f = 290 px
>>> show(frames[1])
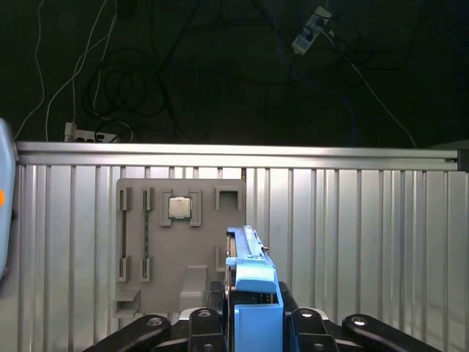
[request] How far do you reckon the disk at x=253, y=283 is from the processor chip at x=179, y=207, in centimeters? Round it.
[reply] Roughly 34 centimeters.
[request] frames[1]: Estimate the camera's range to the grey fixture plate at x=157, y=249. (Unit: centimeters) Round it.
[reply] Roughly 46 centimeters.
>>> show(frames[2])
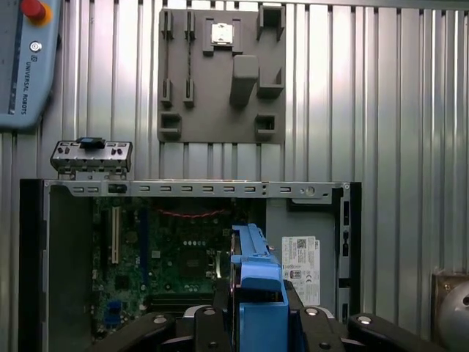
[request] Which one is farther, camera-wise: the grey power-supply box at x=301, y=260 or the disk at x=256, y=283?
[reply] The grey power-supply box.
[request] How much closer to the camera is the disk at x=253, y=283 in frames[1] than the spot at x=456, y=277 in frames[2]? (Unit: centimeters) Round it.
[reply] 35 centimeters.
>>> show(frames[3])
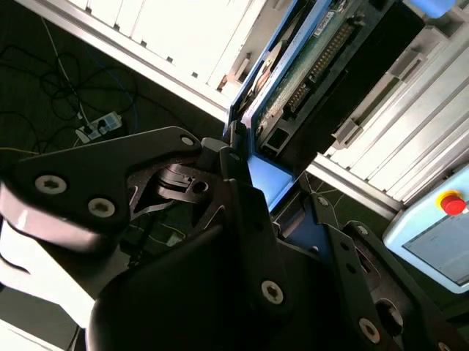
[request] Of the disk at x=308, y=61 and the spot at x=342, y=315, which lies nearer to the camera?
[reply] The spot at x=342, y=315.
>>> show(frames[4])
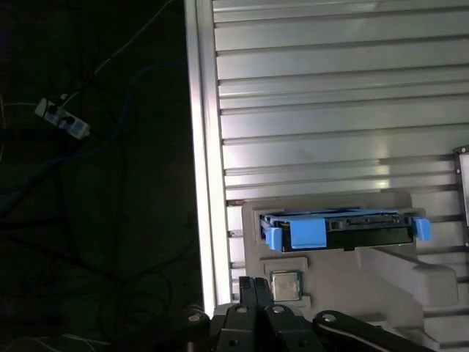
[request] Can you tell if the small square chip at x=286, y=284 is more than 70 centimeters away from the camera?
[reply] No.
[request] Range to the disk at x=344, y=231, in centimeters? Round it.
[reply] Roughly 22 centimeters.
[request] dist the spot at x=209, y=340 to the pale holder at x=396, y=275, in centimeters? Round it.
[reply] Roughly 24 centimeters.
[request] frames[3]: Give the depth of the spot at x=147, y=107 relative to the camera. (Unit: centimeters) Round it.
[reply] Roughly 129 centimeters.
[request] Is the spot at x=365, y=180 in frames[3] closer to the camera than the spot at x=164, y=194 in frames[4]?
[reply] Yes.
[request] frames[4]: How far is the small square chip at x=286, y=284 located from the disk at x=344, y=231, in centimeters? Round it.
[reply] Roughly 16 centimeters.
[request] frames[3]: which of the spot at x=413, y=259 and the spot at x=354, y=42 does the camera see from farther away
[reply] The spot at x=413, y=259.
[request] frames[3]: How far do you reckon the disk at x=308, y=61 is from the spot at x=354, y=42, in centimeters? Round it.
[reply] Roughly 2 centimeters.
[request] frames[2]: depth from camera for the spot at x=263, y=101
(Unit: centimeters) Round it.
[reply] Roughly 47 centimeters.
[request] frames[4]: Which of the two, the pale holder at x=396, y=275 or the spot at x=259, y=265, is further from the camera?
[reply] The spot at x=259, y=265.
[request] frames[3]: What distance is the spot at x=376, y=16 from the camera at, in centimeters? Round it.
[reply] Roughly 10 centimeters.
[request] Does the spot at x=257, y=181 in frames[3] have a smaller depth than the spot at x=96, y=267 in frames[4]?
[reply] Yes.
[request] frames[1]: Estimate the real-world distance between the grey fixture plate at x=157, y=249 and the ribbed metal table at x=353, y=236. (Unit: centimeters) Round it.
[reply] Roughly 33 centimeters.
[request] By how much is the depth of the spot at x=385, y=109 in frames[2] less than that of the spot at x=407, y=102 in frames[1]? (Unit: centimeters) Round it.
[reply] 86 centimeters.
